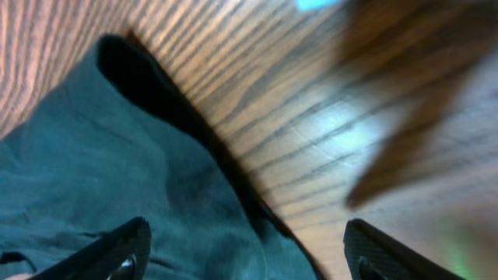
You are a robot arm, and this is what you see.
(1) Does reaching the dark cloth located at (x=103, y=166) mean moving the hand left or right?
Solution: That's left.
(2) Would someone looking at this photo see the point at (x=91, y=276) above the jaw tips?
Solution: No.
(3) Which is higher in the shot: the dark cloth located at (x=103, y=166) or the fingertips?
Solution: In the shot, the dark cloth located at (x=103, y=166) appears higher than the fingertips.
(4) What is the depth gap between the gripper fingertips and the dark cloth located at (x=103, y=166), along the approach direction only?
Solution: 1.1 in ahead.
